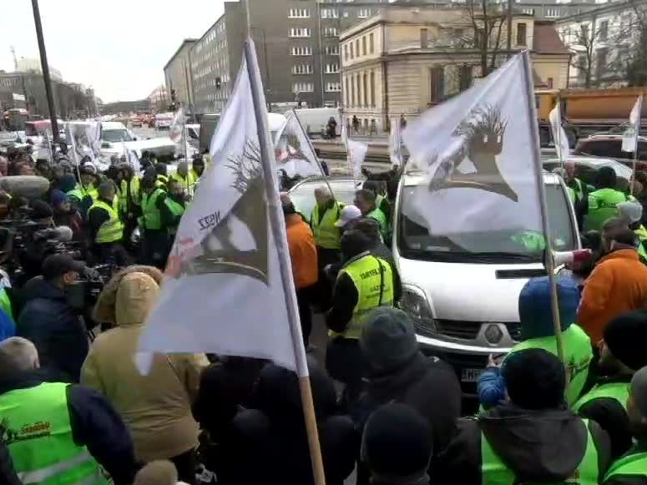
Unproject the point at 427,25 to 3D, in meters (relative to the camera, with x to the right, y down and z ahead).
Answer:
(9.42, -19.50, 58.33)

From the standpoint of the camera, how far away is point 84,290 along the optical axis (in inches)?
173

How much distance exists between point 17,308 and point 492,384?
332cm

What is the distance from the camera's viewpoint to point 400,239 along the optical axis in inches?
256

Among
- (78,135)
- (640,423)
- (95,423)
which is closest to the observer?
(640,423)

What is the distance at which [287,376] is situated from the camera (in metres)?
2.56

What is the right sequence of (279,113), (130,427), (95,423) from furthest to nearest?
(279,113), (130,427), (95,423)

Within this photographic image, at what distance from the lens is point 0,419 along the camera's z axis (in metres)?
2.59

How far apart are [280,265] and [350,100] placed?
7162 cm

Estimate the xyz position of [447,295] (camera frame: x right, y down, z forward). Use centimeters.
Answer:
(105, 46, 544)

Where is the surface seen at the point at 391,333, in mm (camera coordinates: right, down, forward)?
(305, 410, 2884)

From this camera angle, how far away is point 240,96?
7.91 ft

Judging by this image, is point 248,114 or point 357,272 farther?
point 357,272

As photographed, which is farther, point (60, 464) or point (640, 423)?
point (60, 464)

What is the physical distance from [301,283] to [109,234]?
3.20 meters

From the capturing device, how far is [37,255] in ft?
19.6

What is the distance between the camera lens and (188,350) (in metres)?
2.32

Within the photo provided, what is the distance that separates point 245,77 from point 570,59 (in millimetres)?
56694

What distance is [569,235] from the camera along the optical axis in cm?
645

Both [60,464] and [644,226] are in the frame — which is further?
[644,226]

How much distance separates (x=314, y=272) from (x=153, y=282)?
131 inches

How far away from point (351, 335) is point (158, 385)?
1.60 metres

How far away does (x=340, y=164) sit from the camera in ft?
80.6
